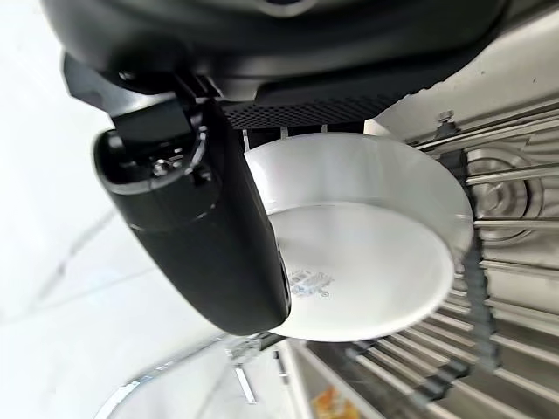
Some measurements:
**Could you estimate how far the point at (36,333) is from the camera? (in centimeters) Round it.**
36 centimeters

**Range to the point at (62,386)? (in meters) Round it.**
0.37 meters

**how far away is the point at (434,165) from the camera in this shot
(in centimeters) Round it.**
12 centimeters

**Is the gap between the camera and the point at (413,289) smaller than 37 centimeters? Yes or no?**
yes

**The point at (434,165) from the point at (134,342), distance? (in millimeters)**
469 millimeters

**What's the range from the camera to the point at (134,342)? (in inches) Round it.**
16 inches

